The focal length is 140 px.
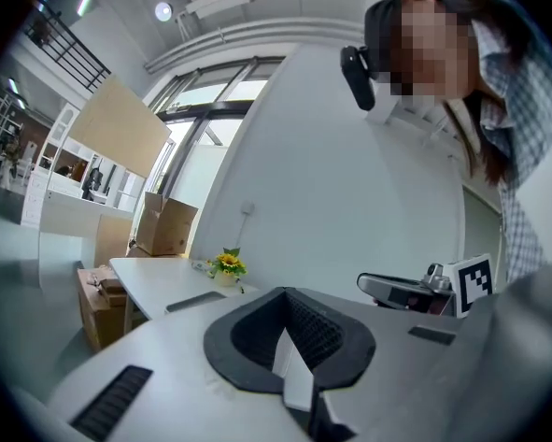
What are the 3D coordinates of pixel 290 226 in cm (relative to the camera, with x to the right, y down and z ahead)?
(10.3, 3.9, 96.9)

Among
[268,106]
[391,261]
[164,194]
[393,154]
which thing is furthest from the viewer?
[164,194]

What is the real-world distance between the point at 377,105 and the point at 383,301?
1.468 meters

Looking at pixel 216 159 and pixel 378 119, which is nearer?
pixel 378 119

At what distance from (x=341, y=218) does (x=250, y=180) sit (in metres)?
0.733

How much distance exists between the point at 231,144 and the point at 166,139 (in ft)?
2.988

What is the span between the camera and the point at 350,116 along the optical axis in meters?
1.039

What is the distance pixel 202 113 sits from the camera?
170.9 centimetres

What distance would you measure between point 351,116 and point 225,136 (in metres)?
1.939

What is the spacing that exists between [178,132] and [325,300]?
10.192 feet

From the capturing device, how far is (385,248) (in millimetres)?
834

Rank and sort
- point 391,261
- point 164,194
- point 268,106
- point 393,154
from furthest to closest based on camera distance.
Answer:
point 164,194
point 268,106
point 393,154
point 391,261

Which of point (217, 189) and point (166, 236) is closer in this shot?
point (166, 236)

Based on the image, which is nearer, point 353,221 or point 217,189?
point 353,221

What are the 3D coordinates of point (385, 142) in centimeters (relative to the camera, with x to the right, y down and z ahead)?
(95.8, -69.3, 95.1)

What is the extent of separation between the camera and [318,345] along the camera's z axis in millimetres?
66

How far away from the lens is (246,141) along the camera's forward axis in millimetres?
1154

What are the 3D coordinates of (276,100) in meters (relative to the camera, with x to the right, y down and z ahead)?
(-0.008, -1.260, 1.204)

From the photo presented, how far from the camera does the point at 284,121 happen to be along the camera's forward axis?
1.129 metres

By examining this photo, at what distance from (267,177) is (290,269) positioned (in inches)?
27.67

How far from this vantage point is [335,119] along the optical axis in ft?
3.466

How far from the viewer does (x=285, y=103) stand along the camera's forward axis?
1.175 m

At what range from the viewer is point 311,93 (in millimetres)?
1152
